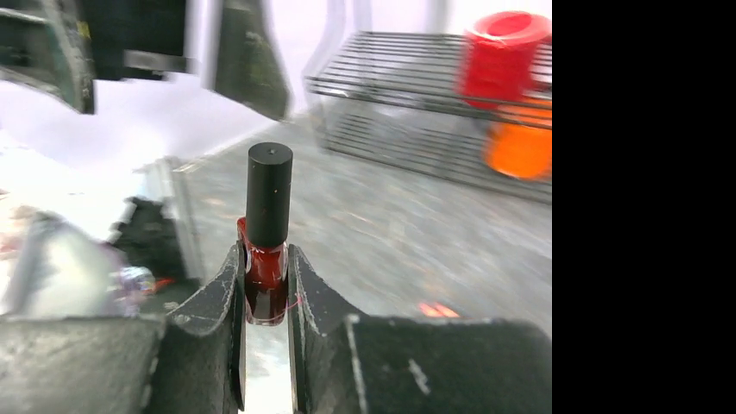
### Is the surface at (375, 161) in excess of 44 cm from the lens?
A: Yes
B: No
A

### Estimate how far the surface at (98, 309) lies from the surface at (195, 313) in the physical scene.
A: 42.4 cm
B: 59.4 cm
B

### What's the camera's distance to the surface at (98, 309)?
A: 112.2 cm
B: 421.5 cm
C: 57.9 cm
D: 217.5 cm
C

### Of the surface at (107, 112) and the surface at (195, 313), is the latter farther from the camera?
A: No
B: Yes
A

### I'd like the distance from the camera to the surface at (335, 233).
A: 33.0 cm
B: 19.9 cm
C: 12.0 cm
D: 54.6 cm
D

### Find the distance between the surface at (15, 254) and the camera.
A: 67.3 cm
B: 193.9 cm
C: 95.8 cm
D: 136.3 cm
A

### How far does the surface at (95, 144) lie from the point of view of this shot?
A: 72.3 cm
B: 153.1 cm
A

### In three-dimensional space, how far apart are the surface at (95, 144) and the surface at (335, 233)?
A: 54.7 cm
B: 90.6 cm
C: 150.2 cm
A

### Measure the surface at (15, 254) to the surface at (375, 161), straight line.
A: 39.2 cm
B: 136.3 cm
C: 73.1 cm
C

